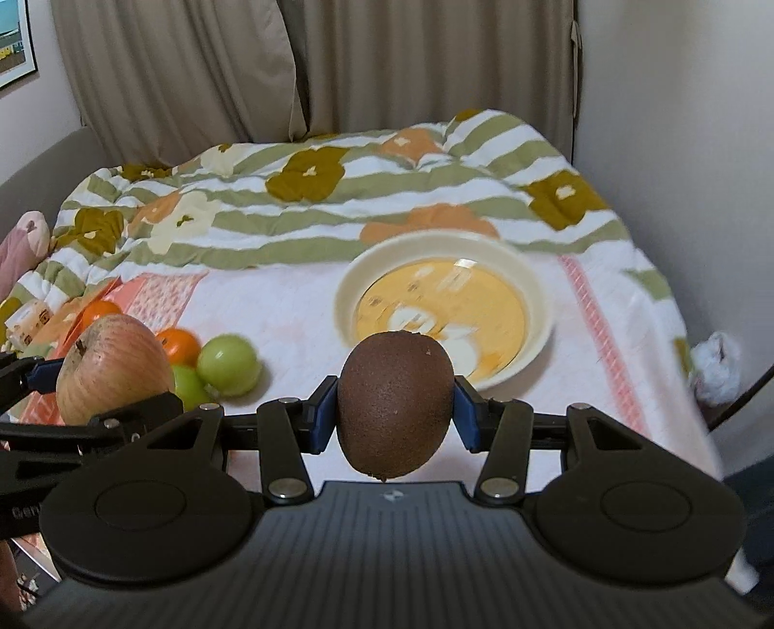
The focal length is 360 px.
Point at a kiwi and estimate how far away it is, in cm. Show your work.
Pixel: (396, 385)
Opposite edges: (338, 403), (452, 408)
Span in pixels = sqrt((452 - 338)^2 + (408 - 403)^2) = 114 px
Physical span ≈ 4.0 cm
Depth = focal length * physical span / span in pixels = 360 * 4.0 / 114 = 12.6 cm
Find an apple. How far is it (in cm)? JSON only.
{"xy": [230, 366], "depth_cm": 27.4}
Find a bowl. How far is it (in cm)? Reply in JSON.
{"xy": [474, 249], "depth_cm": 38.1}
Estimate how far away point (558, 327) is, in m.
0.320
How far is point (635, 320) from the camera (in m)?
0.300
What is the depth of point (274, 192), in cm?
97.2
